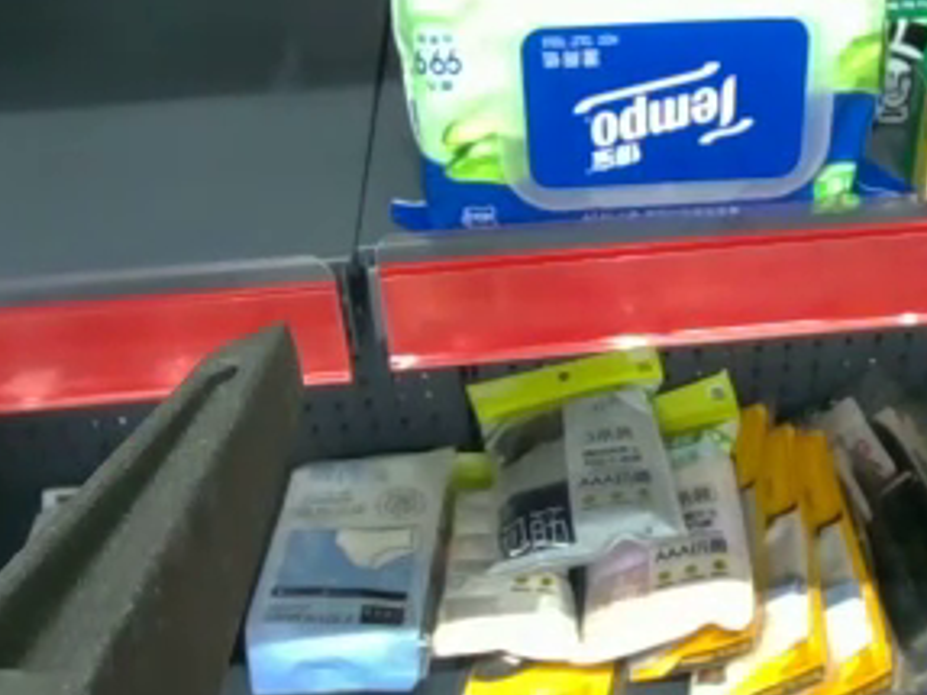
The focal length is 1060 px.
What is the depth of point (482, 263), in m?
0.410
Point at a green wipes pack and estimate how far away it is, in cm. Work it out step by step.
Pixel: (644, 59)
Edges: (403, 59), (884, 57)
Size in the image = sqrt((884 - 403)^2 + (59 - 57)^2) = 481 px
True size: about 17.4 cm
Depth = focal length * true size / size in the image = 1060 * 17.4 / 481 = 38.3 cm
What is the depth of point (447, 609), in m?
0.773
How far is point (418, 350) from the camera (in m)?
0.426
